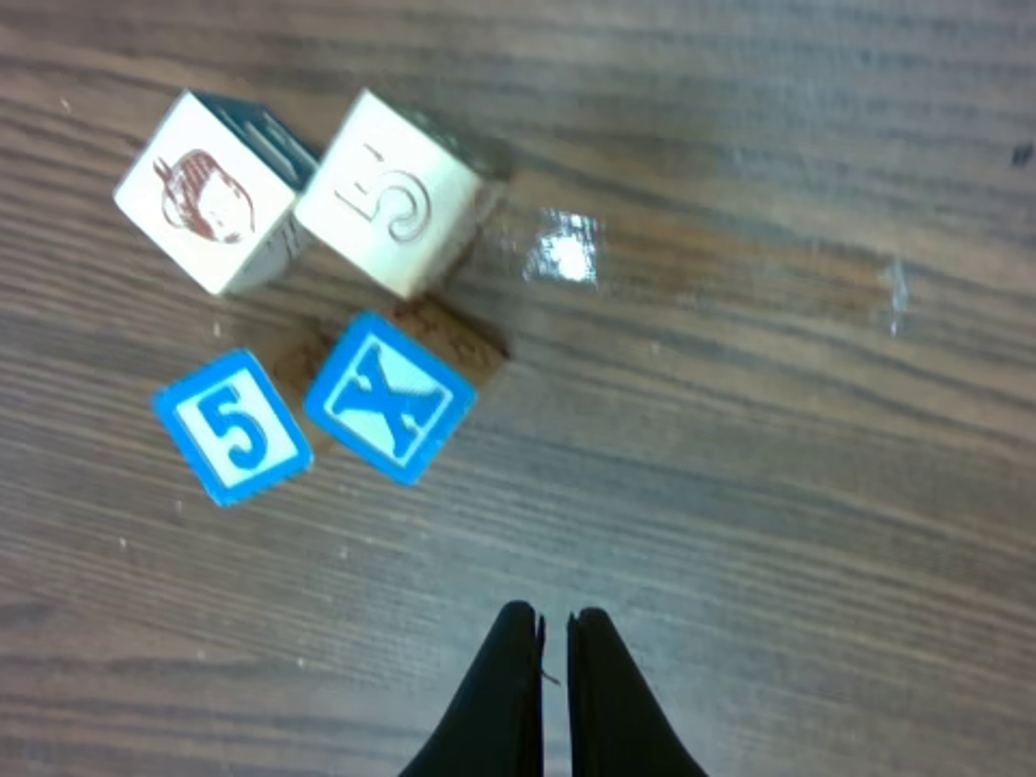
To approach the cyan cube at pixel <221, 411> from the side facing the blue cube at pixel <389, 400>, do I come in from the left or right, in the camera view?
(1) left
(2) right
(2)

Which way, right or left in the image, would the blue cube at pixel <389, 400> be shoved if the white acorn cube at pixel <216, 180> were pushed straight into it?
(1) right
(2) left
(1)

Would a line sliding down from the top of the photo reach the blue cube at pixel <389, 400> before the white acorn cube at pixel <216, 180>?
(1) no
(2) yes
(1)

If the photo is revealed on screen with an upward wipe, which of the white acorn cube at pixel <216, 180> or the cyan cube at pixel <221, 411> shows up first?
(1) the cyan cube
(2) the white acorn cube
(1)

